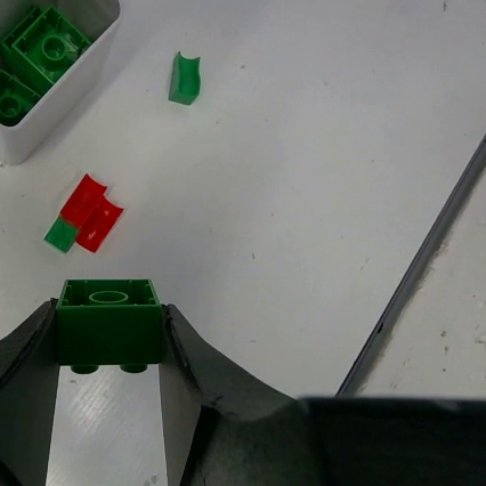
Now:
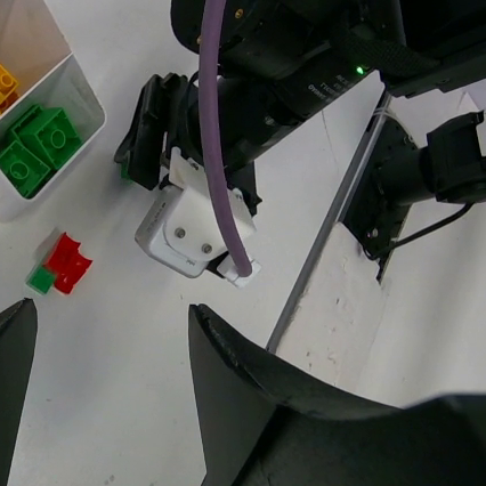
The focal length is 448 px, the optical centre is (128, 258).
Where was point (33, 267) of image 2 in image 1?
[51, 220]
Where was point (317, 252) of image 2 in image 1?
[464, 193]
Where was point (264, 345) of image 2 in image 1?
[374, 320]
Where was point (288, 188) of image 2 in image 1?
[419, 104]
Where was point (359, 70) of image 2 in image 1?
moved
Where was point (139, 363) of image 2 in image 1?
hidden
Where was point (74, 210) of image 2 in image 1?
[105, 146]
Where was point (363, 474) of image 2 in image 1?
on the gripper
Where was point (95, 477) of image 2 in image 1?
[131, 476]
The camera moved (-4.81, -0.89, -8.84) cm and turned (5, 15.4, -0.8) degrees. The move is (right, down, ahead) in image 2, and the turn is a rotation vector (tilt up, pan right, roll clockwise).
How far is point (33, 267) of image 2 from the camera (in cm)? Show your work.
Same point in image 1: (51, 220)
Lens distortion: small
Without the rotation = (51, 220) rotated by (-5, -15.4, 0.8) degrees = (-82, 256)
Shift in x = -82 - 33 = -115 px
Pixels from centre = -82 - 128 = -210 px
Depth = (focal length × move right - pixels from centre × move ahead) / shift = (448 × (-4.81) - (-210) × (-8.84)) / (-115) = (-2154.88 - 1856.4) / (-115) = -4011.28 / (-115) = 34.9 cm
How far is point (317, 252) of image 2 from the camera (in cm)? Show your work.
Same point in image 1: (464, 193)
Lens distortion: too large to triangulate
Estimated depth ≈ 50.9 cm
